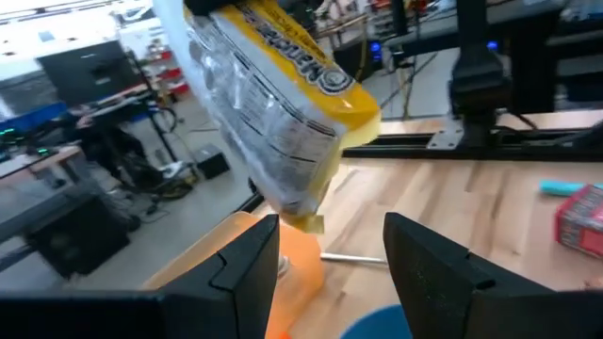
> how far to strafe and how far to raise or lower to aim at the ramen packet
Tell me briefly.
That's 1.5 cm to the left and 3.7 cm up.
> how much further forward from fingertips to the ramen packet
Tell me briefly.
The ramen packet: 2.8 cm.
